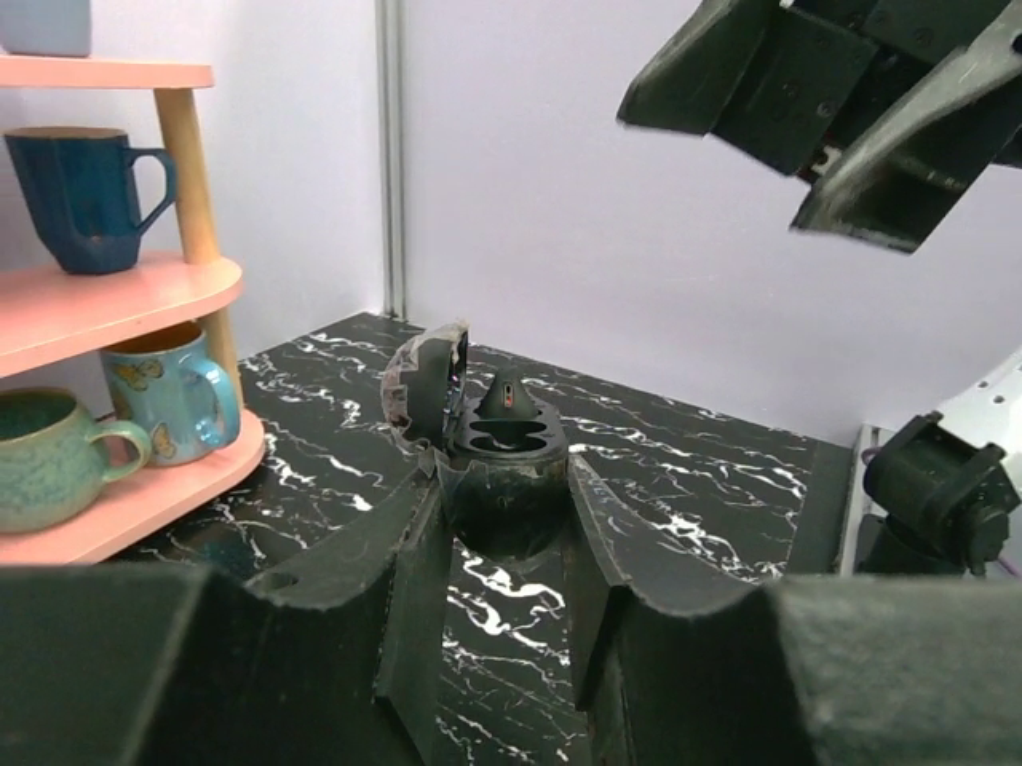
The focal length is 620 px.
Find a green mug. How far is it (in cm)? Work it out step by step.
Location: (55, 458)
Endpoints: (75, 399), (75, 514)
Span in the image = 514 - 399 = 115 px
True span ~ 9.1 cm
Distance from the camera = focal length * true span / span in the image = 620 * 9.1 / 115 = 49.1 cm
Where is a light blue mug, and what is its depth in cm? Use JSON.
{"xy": [165, 382], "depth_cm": 52.4}
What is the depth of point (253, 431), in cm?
62.3
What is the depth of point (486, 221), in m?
0.93
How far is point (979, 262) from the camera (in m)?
0.65
